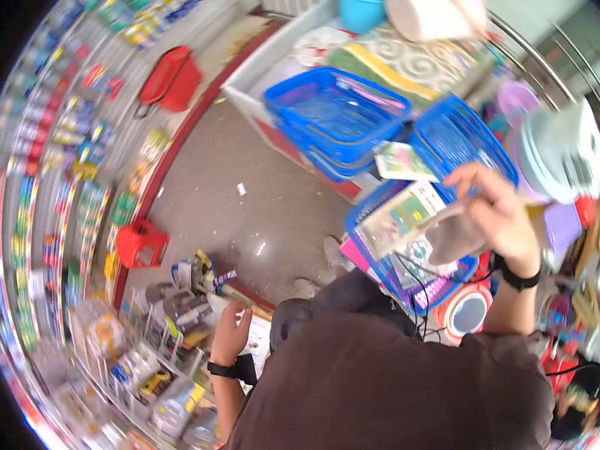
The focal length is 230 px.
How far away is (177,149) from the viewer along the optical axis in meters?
1.627

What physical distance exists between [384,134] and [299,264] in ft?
3.637

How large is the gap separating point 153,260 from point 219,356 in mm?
1689

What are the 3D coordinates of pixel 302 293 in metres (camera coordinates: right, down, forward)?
(0.011, 0.451, 1.479)

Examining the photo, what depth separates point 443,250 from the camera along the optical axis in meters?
0.325

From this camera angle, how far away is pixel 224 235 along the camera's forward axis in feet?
5.290

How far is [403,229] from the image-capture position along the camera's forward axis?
554 millimetres

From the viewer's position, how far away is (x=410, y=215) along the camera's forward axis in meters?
0.548

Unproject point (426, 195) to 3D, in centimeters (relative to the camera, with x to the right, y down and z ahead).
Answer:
(32.7, -7.8, 53.7)

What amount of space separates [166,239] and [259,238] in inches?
32.30

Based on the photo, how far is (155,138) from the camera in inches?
55.40

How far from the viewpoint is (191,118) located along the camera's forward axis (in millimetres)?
1578

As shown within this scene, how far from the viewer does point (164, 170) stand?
5.315 feet

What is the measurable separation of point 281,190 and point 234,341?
4.043 ft

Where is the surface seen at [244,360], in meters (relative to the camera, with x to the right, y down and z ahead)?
(-0.377, 0.859, 1.277)

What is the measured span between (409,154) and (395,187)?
12.4cm

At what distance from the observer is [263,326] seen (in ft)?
4.068
